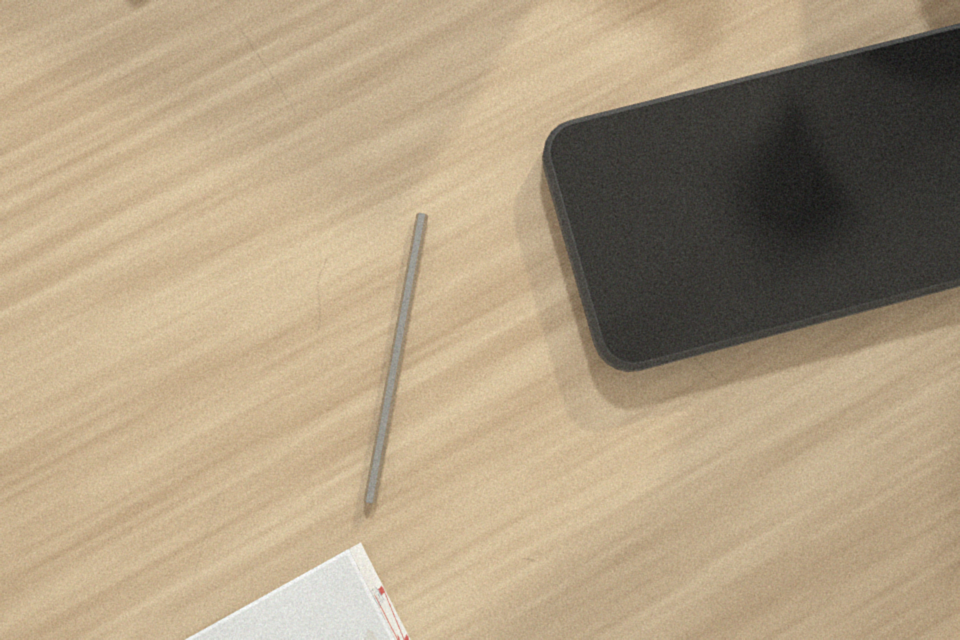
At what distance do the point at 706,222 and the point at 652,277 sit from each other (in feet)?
0.074

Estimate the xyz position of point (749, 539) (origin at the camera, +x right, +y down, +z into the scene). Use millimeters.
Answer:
(74, 61, 261)

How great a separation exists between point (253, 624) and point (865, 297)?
0.185m

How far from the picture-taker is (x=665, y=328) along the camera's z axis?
0.262m

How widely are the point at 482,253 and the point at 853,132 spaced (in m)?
0.112

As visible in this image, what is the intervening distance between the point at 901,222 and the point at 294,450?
0.600ft

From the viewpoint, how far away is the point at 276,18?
11.26 inches

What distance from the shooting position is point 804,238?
26.7 centimetres

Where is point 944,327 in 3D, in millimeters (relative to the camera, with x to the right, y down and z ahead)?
(133, 2, 271)

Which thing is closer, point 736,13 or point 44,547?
point 44,547

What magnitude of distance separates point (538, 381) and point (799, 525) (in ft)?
0.270

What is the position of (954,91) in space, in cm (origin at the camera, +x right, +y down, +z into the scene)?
(13.8, -6.6, 27.5)

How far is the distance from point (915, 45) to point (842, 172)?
4.6cm

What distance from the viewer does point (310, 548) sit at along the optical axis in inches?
10.22

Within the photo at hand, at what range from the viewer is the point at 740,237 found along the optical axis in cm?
26.7

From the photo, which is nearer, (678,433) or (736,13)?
(678,433)

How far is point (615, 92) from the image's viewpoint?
283 millimetres

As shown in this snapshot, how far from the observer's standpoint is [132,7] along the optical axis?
28.6 centimetres

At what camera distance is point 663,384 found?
26.8 cm

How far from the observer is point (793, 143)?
0.892ft
